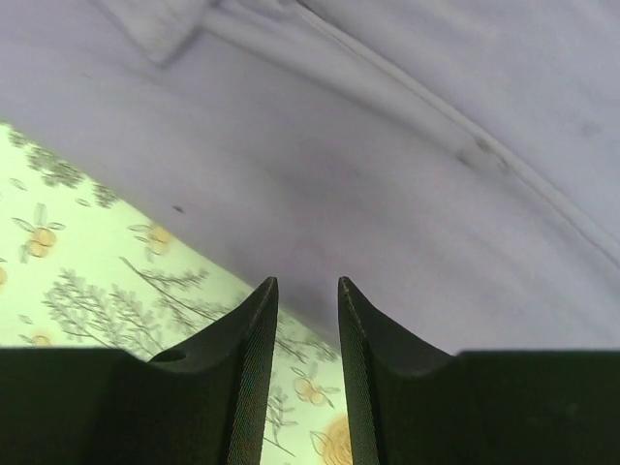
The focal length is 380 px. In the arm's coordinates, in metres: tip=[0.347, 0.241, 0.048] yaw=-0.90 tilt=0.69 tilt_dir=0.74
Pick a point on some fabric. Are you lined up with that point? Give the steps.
Fabric: pixel (313, 167)
Where the gripper would land, going straight down: (310, 267)
Error right in the image ≈ 0.000 m
Error up in the image ≈ 0.046 m
Image right, in the arm's axes = (cos(yaw), sin(yaw)) = (cos(-0.90), sin(-0.90)) = (0.622, -0.783)
Image up, in the arm's axes = (-sin(yaw), cos(yaw)) = (0.783, 0.622)
Move = error right × image right + error up × image up = 0.000 × (0.622, -0.783) + 0.046 × (0.783, 0.622) = (0.036, 0.029) m
Goal = tip + move = (0.347, 0.241) + (0.036, 0.029) = (0.383, 0.270) m
Distance to move = √(0.036² + 0.029²) = 0.046 m
Lined up (within 0.02 m)? 0.046 ≥ 0.02, so no
